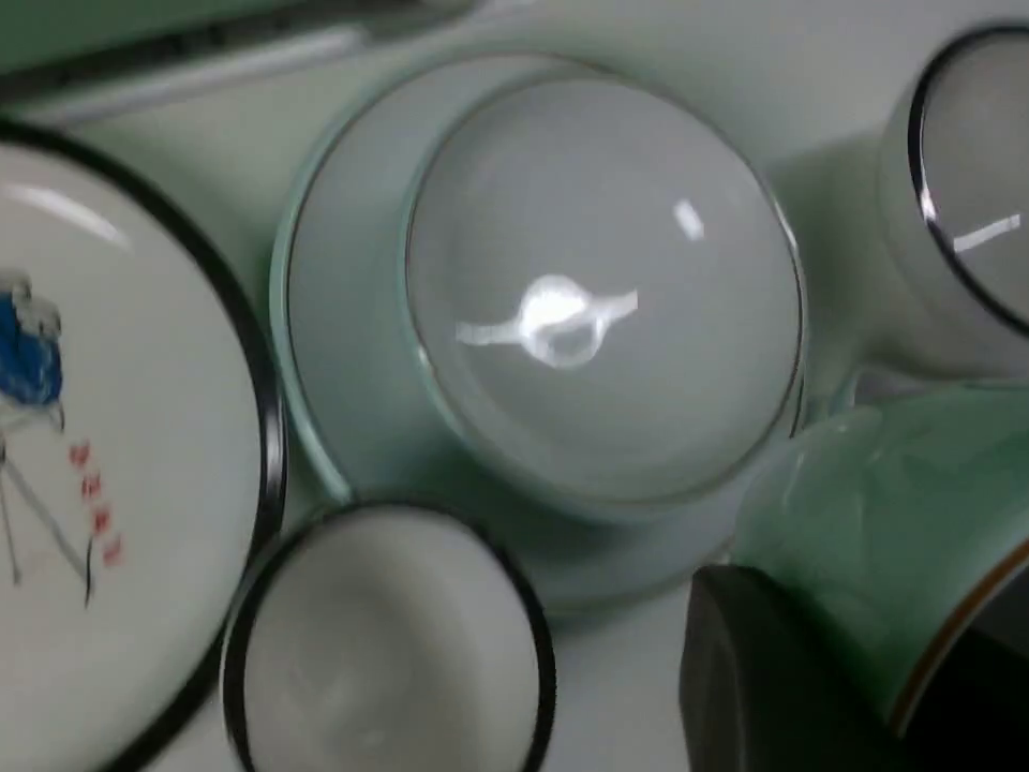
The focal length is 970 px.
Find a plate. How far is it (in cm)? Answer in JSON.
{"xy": [6, 430], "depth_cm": 27.4}
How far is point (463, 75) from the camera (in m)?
0.323
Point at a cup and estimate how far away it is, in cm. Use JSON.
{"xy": [388, 650], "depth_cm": 23.6}
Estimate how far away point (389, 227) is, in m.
0.298
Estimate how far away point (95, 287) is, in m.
0.286
